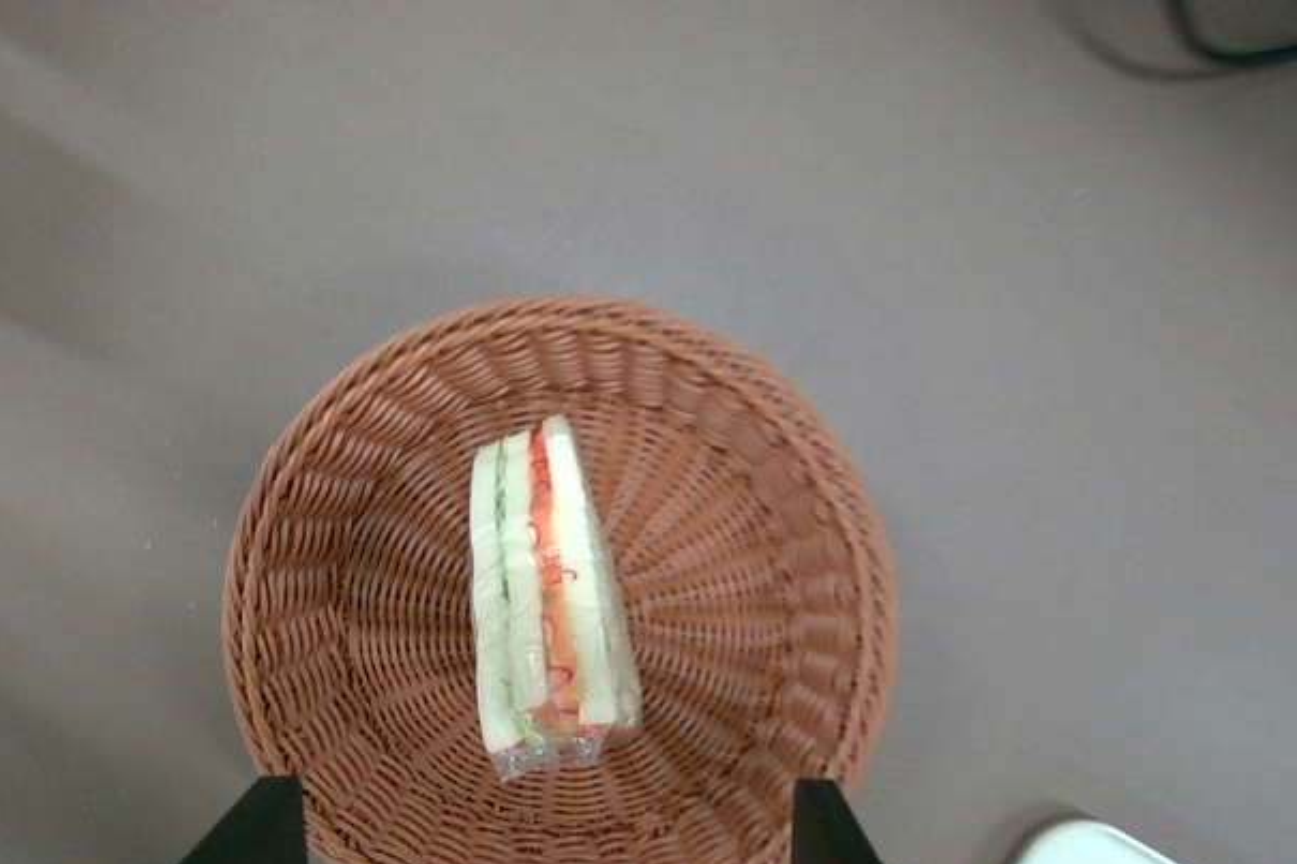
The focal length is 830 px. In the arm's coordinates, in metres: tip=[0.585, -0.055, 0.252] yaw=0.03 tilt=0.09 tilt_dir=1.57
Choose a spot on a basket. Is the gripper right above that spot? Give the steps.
Basket: pixel (736, 513)
Going straight down, the gripper lands at: (580, 644)
Gap right in the image ~ 0.071 m
Gap up in the image ~ 0.040 m
Image right, in the arm's axes = (cos(yaw), sin(yaw)) = (cos(0.03), sin(0.03)) = (1.000, 0.030)
Image up, in the arm's axes = (-sin(yaw), cos(yaw)) = (-0.030, 1.000)
Move = gap right * image right + gap up * image up = 0.071 * (1.000, 0.030) + 0.040 * (-0.030, 1.000) = (0.070, 0.042) m
New position = tip + move = (0.585, -0.055) + (0.070, 0.042) = (0.655, -0.013) m
Length of the move = sqrt(0.070**2 + 0.042**2) = 0.082 m
Lined up (within 0.02 m)? 0.082 >= 0.02, so no
